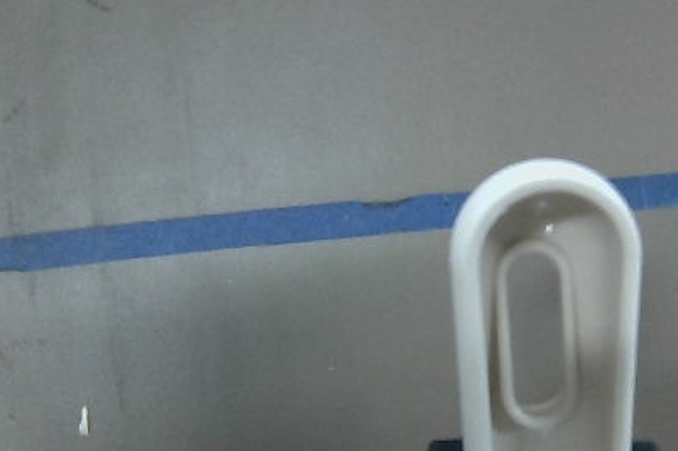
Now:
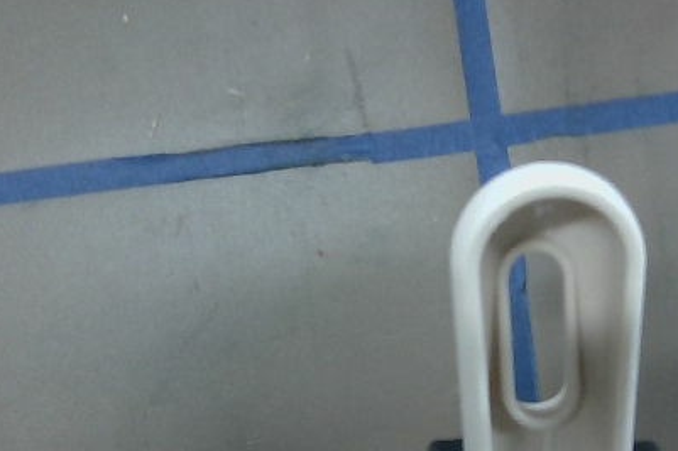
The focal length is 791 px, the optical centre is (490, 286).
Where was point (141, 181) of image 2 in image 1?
out of view
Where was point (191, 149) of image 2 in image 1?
out of view
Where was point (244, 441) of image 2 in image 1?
out of view
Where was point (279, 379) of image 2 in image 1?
out of view
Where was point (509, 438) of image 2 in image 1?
moved
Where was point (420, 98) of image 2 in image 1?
out of view
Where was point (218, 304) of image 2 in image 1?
out of view
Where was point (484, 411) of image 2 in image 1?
moved
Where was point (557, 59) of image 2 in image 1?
[3, 184]
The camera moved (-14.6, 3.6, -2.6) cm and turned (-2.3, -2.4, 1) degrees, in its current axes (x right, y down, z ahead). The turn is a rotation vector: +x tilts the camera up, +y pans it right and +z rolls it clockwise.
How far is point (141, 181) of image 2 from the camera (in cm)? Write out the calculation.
In image 1: out of view, so can't triangulate
Depth ~ 24.6 cm
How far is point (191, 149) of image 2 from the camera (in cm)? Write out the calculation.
In image 1: out of view, so can't triangulate
Depth ~ 24.6 cm
